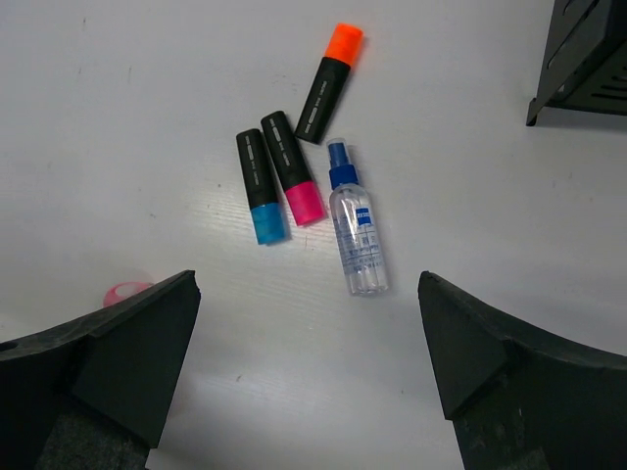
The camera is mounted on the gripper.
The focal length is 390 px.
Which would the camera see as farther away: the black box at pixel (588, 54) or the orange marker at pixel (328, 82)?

The orange marker is the more distant one.

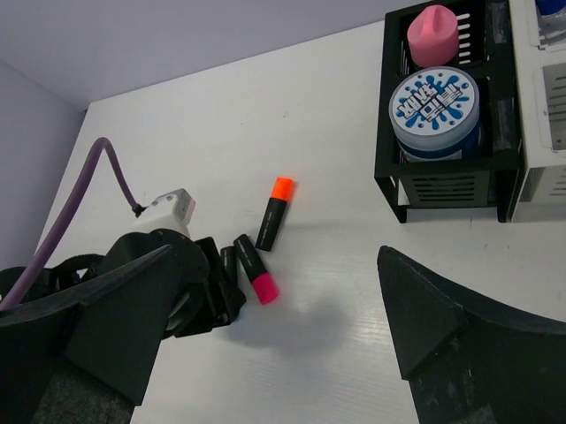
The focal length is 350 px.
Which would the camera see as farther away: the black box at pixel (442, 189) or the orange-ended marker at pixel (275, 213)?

The orange-ended marker is the more distant one.

